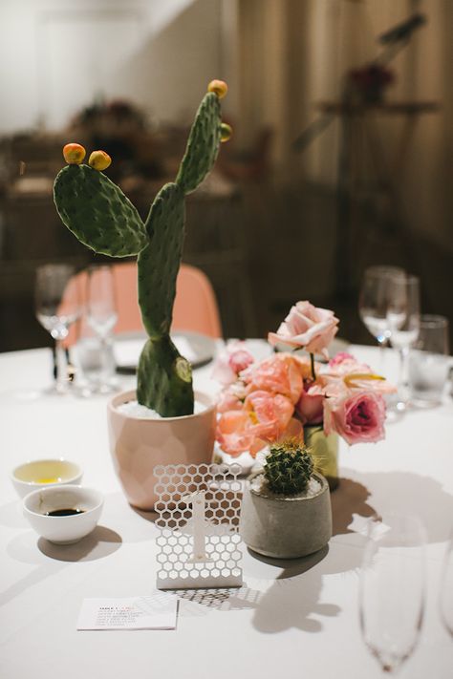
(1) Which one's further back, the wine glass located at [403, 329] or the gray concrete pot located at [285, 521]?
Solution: The wine glass.
